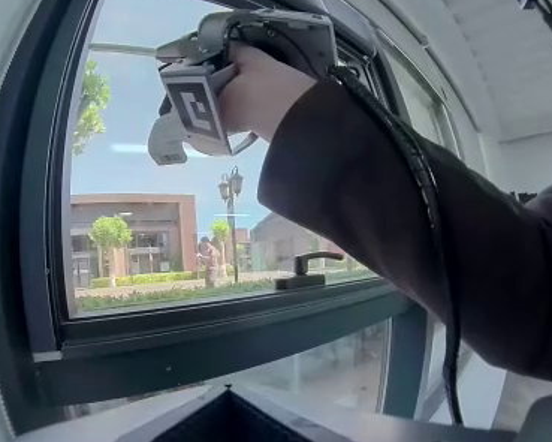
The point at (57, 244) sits 182 millimeters from the camera.
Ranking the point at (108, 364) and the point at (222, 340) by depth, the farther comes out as the point at (222, 340).
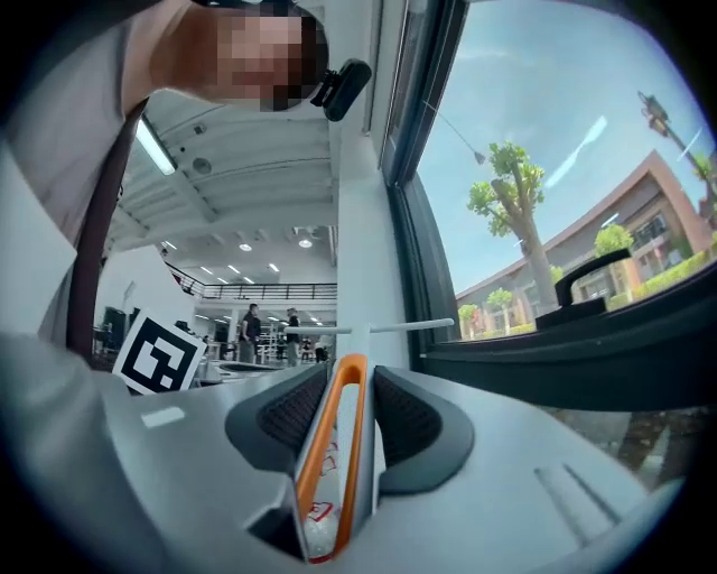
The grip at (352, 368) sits 102 millimeters from the camera.
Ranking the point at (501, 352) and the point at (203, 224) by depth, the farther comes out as the point at (203, 224).
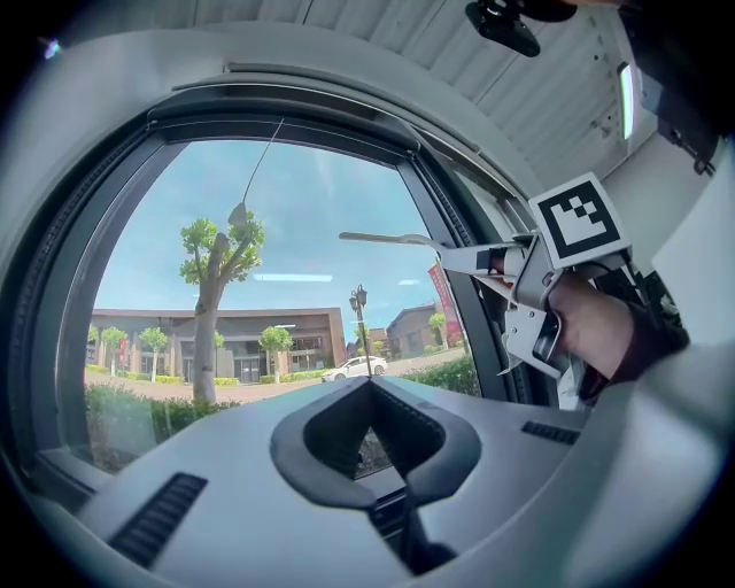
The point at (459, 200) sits 367 millimeters from the camera.
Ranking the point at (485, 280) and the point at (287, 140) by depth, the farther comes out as the point at (287, 140).
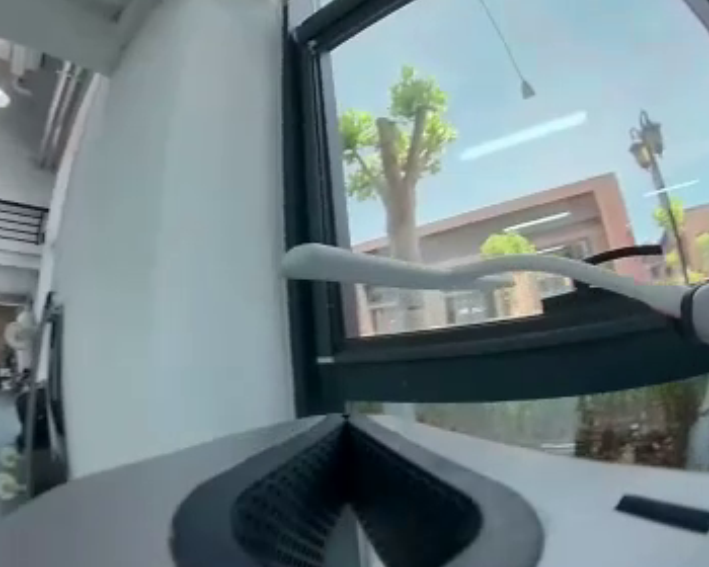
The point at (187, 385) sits 359 millimeters from the camera.
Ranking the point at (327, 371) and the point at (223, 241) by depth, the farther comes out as the point at (327, 371).
